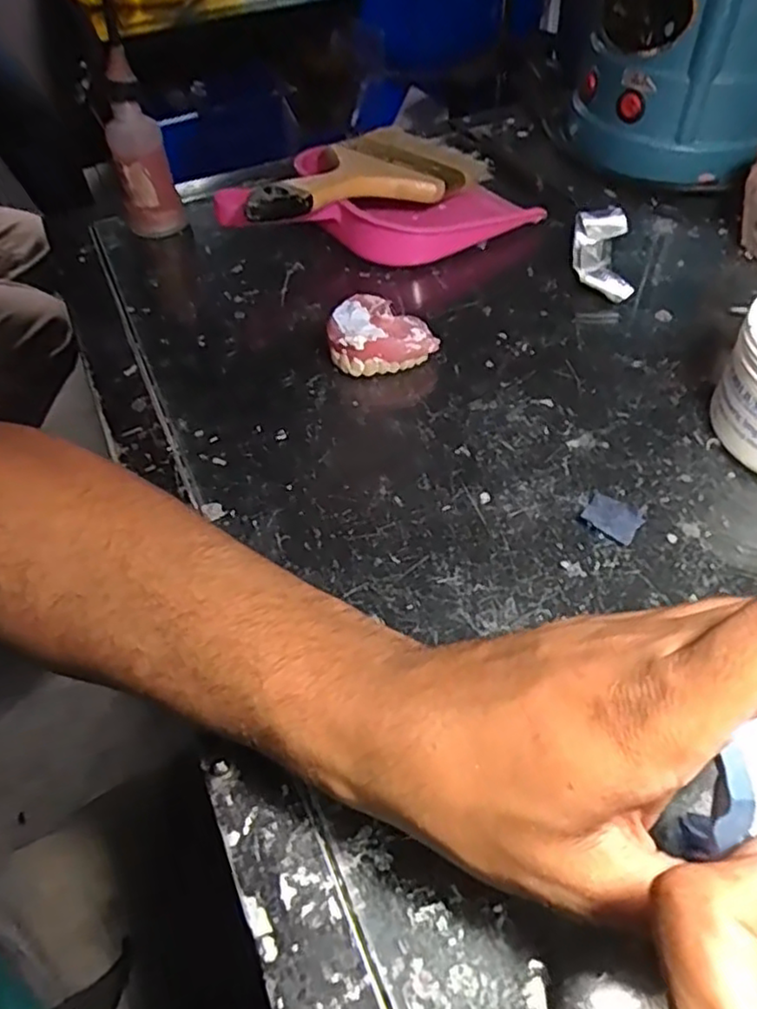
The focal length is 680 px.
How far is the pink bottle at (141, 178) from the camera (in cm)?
48.4
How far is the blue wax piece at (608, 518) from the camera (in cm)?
32.0
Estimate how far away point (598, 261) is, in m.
0.424
